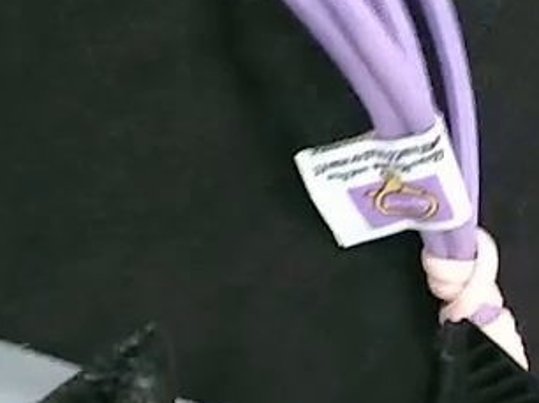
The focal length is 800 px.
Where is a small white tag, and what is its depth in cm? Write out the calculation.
Location: (374, 189)
Endpoints: (314, 204), (458, 169)
Size in the image = √((458 - 314)² + (204 - 169)²) = 148 px
Actual size ≈ 3.1 cm
Distance = focal length × actual size / size in the image = 800 × 3.1 / 148 = 16.8 cm
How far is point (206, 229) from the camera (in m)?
0.17
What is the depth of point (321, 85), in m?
0.18
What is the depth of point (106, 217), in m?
0.17
